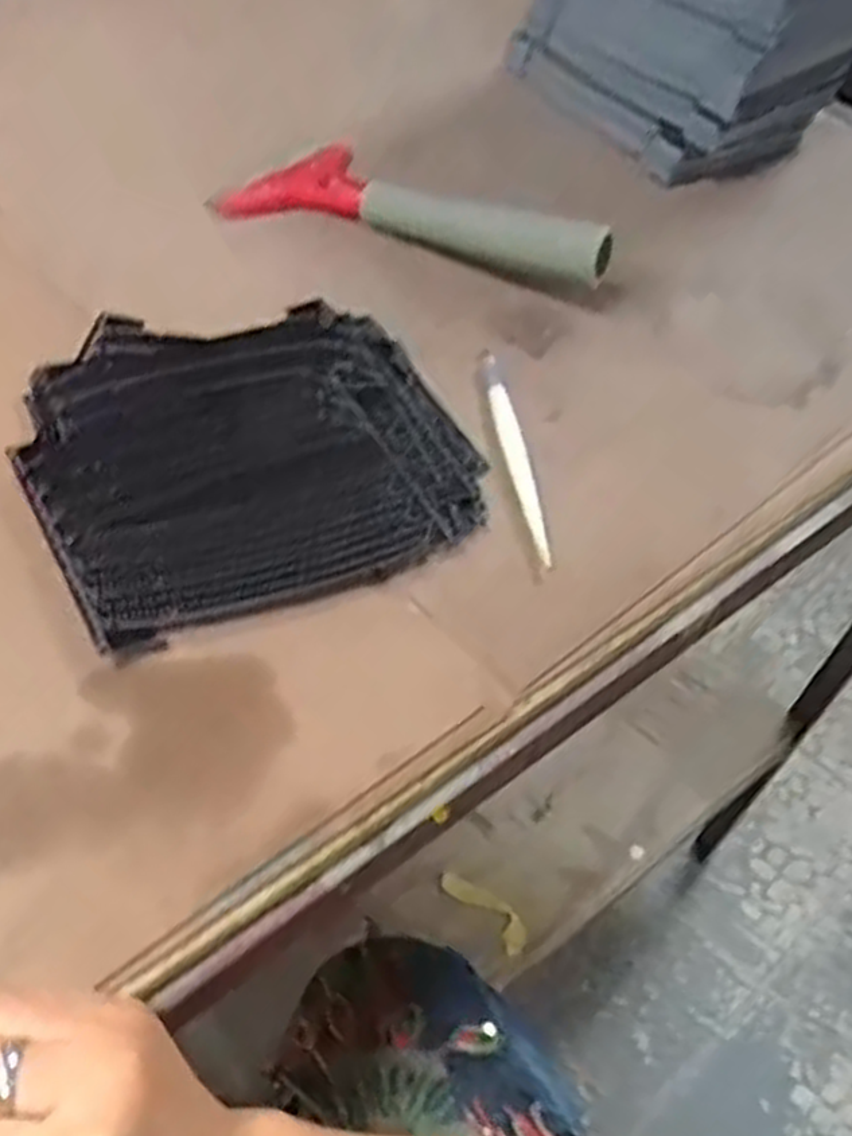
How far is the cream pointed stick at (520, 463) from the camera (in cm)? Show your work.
Opposite edges: (482, 357), (549, 572)
Real span ≈ 10.6 cm
Span in the image = √((549 - 482)² + (572 - 357)²) = 225 px
Focal length ≈ 1070 px
Distance from the camera = focal length × real span / span in the image = 1070 × 10.6 / 225 = 50.4 cm
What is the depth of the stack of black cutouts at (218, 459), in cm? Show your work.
Opposite edges: (36, 520), (437, 399)
Real span ≈ 19.1 cm
Span in the image = √((437 - 36)² + (520 - 399)²) = 419 px
Distance from the camera = focal length × real span / span in the image = 1070 × 19.1 / 419 = 48.8 cm
